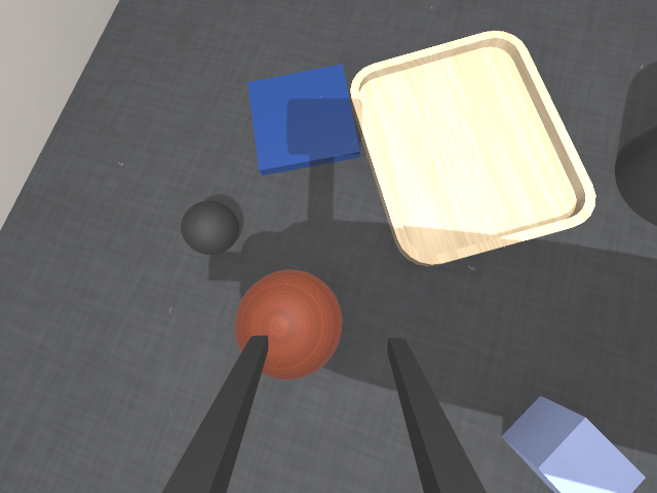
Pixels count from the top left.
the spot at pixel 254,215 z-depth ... 23.7 centimeters
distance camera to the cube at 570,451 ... 16.0 centimeters
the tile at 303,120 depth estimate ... 24.0 centimeters
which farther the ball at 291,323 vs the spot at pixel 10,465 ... the spot at pixel 10,465
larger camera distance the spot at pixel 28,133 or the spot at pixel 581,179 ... the spot at pixel 28,133
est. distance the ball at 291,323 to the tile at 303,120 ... 16.6 centimeters
